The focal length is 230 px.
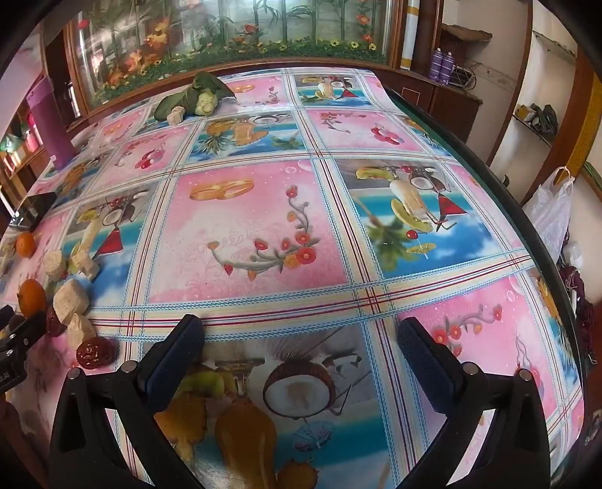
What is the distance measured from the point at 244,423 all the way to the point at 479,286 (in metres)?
0.17

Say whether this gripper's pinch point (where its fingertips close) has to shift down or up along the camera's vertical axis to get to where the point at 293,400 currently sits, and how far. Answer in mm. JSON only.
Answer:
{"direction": "down", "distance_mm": 32}

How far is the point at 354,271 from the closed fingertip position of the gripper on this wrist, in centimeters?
4.0

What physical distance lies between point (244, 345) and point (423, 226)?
146 mm

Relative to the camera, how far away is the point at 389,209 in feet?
0.54

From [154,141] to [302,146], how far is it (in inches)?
8.31

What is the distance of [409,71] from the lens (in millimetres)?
944

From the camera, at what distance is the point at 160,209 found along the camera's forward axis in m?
0.16

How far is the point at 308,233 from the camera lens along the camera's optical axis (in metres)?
0.15

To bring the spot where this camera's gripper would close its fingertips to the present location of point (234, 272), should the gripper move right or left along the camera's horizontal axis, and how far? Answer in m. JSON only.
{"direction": "left", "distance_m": 0.039}

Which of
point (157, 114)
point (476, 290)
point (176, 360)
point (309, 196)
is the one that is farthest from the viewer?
point (157, 114)

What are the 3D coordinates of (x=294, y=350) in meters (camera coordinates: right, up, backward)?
(-0.002, -0.049, -0.106)

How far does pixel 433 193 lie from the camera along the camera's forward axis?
0.18 metres

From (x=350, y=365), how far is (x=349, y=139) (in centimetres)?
22.7

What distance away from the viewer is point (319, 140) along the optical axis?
23.0 cm

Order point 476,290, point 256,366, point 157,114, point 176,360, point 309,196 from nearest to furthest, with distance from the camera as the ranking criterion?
point 176,360
point 256,366
point 476,290
point 309,196
point 157,114

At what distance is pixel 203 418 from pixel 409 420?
0.10 metres

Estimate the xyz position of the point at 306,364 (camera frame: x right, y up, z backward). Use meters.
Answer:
(0.003, -0.055, -0.102)

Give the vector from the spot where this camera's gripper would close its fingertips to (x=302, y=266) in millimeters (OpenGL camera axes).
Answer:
(1, 27, -6)

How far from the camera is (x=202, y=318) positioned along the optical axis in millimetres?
114

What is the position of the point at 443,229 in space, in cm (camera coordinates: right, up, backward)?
(11.3, 1.7, -15.5)

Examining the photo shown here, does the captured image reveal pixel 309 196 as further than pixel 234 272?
Yes

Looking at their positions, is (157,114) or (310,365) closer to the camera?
(310,365)

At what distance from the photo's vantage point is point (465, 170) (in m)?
0.22

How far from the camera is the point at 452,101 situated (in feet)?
2.87

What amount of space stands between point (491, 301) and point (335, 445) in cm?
13.5

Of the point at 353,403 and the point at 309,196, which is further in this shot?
the point at 309,196
